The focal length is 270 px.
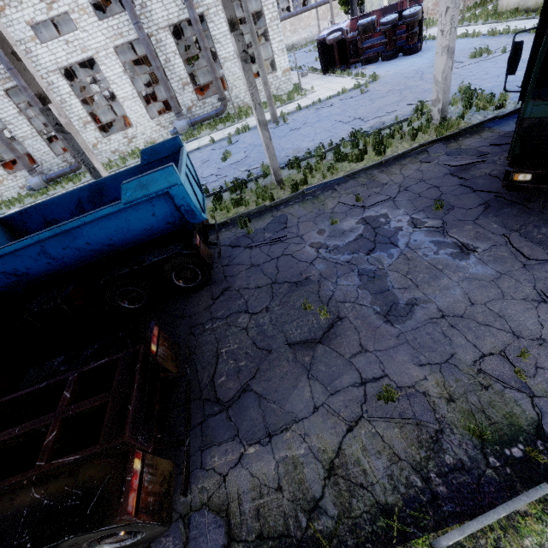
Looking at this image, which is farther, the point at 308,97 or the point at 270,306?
the point at 308,97

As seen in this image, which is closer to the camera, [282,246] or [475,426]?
[475,426]

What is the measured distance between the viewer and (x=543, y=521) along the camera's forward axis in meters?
3.00

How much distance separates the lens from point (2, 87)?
20.8 metres

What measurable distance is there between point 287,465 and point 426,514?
1.81 metres

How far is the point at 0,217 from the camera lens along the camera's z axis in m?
7.73

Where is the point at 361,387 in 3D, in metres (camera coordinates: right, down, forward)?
(1.46, 1.88, 4.55)

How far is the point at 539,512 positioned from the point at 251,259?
22.6 feet

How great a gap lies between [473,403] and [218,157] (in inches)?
651

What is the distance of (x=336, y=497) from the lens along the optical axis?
3637 mm

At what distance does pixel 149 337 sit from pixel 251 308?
97.4 inches

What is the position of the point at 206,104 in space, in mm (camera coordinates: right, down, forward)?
(-5960, -15072, 24297)

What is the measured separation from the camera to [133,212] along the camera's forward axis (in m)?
5.95

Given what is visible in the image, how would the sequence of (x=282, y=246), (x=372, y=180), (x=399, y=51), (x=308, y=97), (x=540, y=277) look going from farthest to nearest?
(x=399, y=51) > (x=308, y=97) > (x=372, y=180) > (x=282, y=246) > (x=540, y=277)

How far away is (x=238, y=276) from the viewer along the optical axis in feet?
24.9

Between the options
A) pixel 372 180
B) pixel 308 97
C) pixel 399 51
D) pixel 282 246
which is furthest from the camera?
pixel 399 51

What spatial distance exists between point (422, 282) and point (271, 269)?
3630mm

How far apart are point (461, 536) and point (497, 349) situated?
2.65m

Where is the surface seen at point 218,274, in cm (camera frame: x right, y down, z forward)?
(-160, 1, 794)

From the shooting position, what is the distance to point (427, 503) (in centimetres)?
335

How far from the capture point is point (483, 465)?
11.3ft

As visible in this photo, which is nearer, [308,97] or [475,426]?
[475,426]

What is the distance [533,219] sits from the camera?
6039mm
